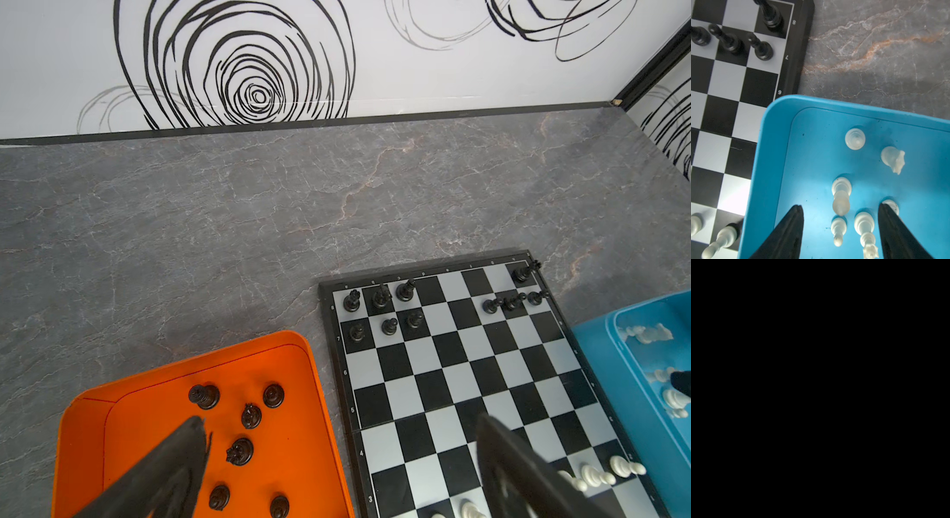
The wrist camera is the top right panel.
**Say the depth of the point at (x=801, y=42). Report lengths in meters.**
Depth: 0.143 meters.

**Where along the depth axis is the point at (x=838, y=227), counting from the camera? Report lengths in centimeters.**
Roughly 13.7 centimeters.

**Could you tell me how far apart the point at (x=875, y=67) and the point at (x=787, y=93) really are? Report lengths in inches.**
Estimated: 3.6 inches.

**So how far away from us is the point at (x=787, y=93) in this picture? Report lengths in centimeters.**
Looks like 14.2 centimeters.

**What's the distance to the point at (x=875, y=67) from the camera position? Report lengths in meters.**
It's about 0.144 meters away.

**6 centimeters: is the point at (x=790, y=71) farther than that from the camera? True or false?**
True.

